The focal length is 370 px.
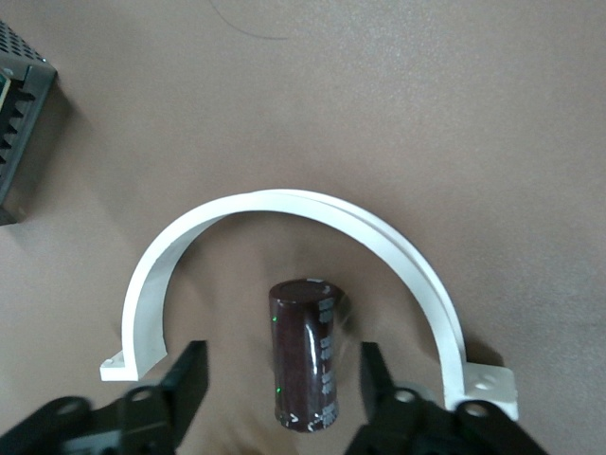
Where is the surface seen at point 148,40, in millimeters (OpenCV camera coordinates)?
(-75, -90, 172)

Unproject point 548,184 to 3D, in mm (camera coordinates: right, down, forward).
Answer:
(91, -18, 137)

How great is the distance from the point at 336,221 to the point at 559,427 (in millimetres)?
129

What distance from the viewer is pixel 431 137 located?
0.14 m

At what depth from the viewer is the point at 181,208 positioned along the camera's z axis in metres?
0.19

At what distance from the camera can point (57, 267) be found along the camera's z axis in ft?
0.72

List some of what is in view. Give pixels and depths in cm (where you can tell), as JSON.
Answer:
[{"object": "white half-ring clamp", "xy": [284, 204]}, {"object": "dark brown capacitor", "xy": [306, 352], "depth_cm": 14.6}]

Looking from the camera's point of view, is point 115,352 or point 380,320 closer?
point 380,320

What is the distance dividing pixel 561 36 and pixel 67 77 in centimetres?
22.2

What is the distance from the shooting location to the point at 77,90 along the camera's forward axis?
0.620 feet

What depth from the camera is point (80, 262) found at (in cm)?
21.3

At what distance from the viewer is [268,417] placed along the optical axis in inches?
7.71

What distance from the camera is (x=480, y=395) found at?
136 millimetres

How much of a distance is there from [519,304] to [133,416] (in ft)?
0.47

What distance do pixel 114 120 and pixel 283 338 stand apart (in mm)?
139

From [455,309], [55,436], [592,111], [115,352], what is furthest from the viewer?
[115,352]

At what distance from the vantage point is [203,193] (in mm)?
180

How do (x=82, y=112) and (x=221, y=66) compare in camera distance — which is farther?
(x=82, y=112)
